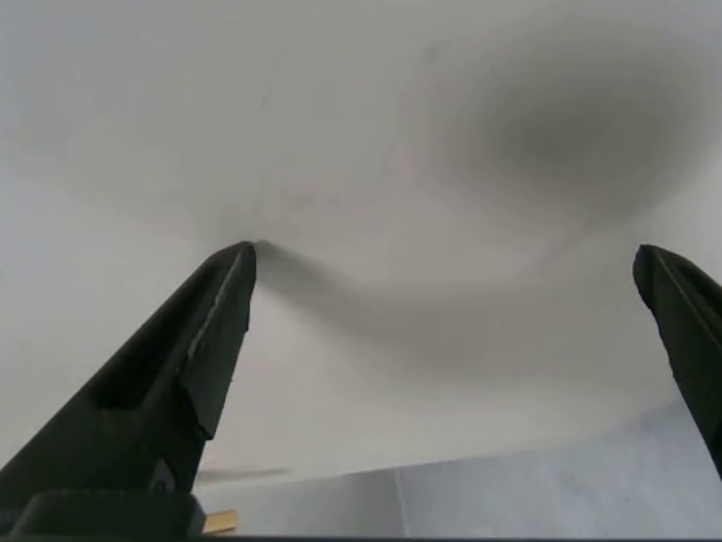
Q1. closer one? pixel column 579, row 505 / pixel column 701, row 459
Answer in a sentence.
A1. I'd say pixel column 701, row 459.

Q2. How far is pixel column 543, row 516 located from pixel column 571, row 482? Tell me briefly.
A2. Best guess: 2.9 inches.

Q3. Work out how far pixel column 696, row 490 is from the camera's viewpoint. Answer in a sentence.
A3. It's 21.9 inches away.

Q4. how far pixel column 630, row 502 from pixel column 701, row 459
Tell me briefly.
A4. About 4.3 inches.

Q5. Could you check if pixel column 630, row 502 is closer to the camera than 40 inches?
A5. Yes.

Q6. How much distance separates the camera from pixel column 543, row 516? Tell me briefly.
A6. 27.9 inches from the camera.

